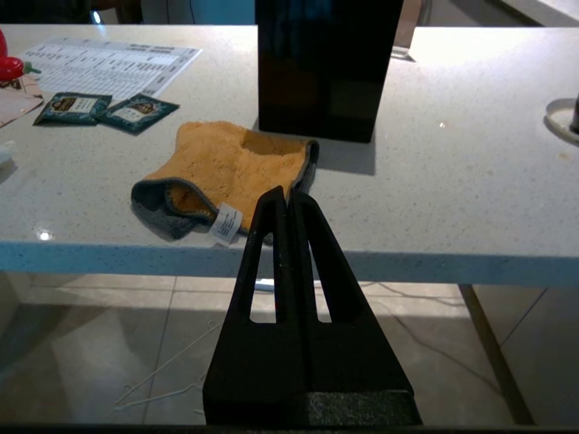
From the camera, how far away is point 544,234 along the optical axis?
14.16 inches

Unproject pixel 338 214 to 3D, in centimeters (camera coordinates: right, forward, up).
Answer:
(4.4, 36.0, 0.2)

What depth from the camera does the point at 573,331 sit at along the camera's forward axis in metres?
0.936

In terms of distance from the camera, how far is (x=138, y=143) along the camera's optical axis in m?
0.402

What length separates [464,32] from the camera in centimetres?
74.6

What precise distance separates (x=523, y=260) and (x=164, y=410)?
1054 mm

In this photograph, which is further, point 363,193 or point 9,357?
point 9,357

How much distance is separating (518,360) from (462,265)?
102.3 cm

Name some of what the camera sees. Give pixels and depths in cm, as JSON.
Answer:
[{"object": "orange cloth", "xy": [233, 165], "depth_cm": 36.3}]

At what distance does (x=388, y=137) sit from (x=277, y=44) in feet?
0.553

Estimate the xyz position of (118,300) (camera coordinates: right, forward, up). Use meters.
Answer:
(-0.590, 1.303, -0.289)

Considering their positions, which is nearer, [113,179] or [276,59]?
[113,179]

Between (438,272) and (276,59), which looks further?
(276,59)

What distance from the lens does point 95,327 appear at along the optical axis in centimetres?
123.6

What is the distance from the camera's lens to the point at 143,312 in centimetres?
128.0

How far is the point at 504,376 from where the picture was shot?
120.2cm

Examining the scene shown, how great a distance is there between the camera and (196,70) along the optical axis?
58.9 cm

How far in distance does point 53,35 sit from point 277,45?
1.729 feet
